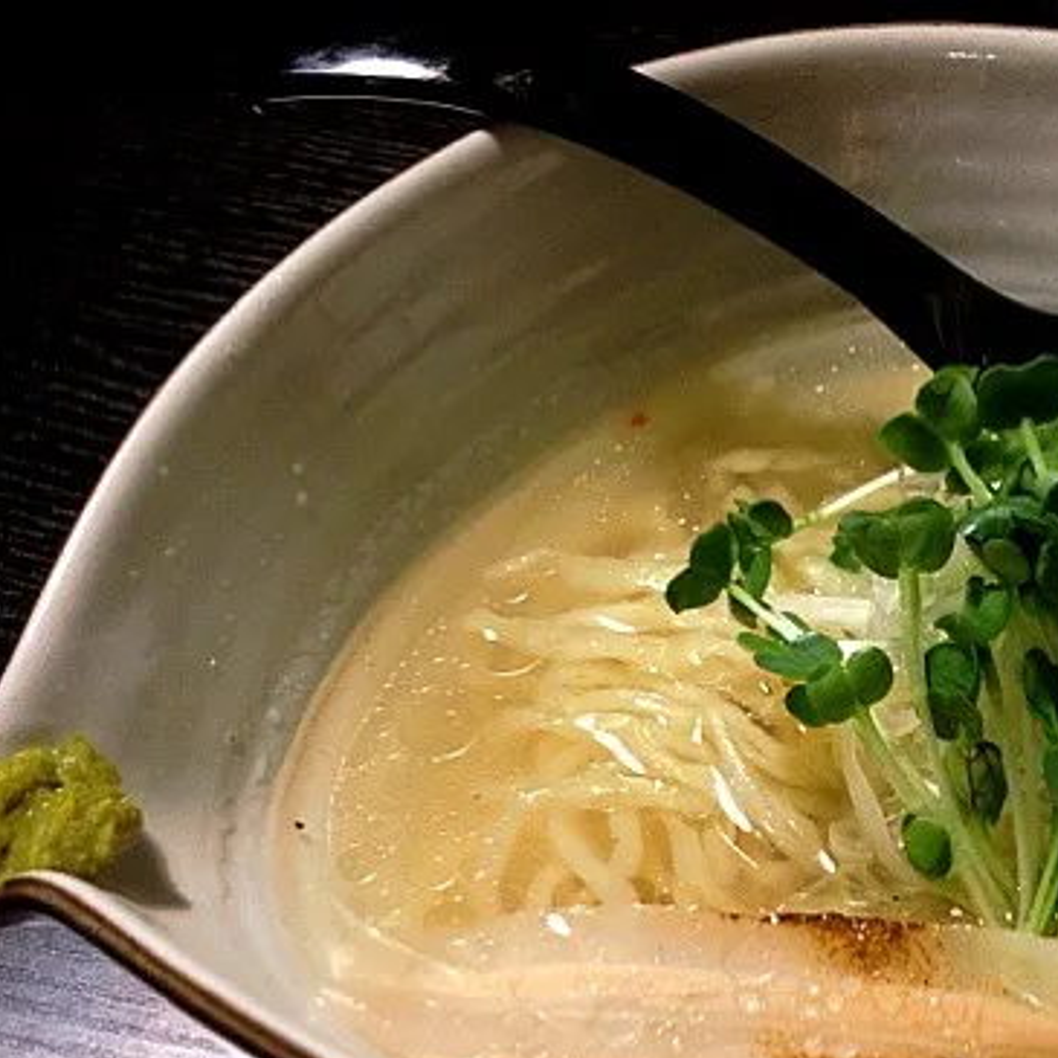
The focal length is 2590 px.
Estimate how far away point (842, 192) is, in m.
0.304
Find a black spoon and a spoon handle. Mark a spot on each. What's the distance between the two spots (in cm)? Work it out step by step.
Black spoon: at (975, 320), depth: about 30.6 cm
Spoon handle: at (694, 172), depth: about 29.7 cm
Gap in the image plane: about 3.6 cm
Depth gap = 30.6 - 29.7 = 0.9 cm
Distance = sqrt(gap in the image plane^2 + depth gap^2) = sqrt(3.6^2 + 0.9^2) = 3.7 cm
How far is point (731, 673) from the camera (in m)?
0.290
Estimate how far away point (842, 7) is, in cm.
40.0
